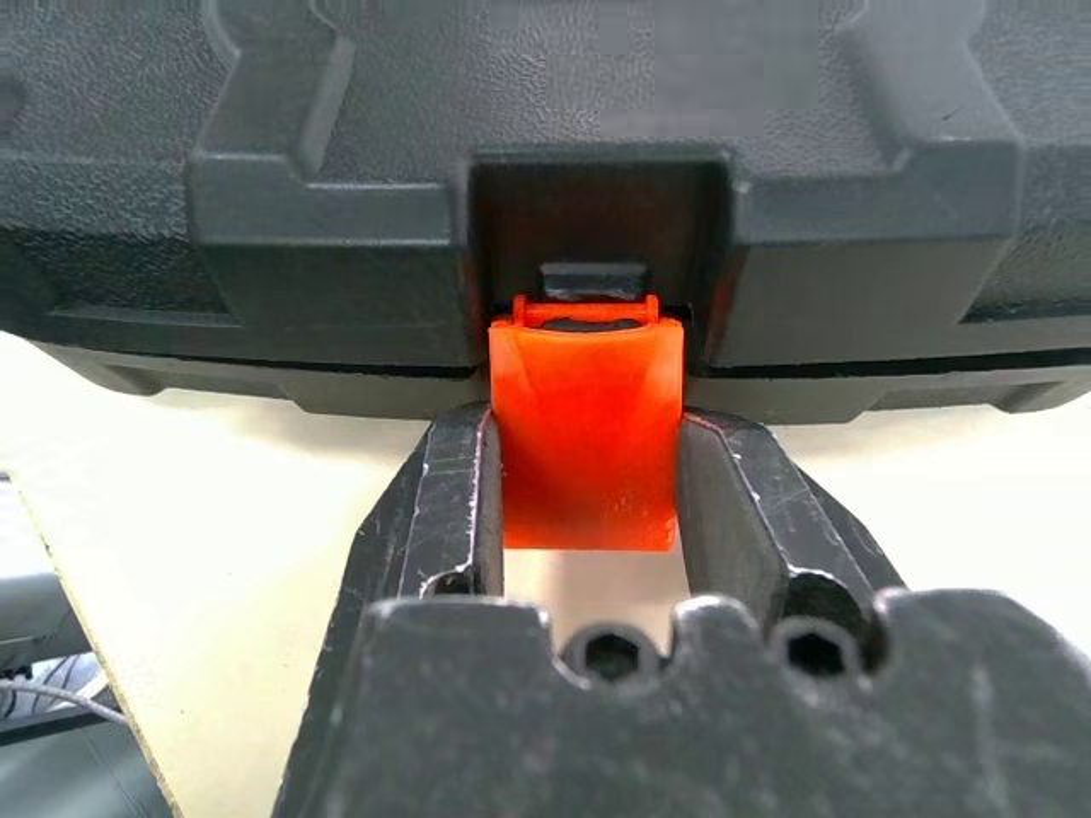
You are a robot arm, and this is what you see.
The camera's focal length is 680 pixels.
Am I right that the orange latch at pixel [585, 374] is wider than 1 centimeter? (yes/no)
yes

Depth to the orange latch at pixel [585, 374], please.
The depth is 9.3 centimeters.

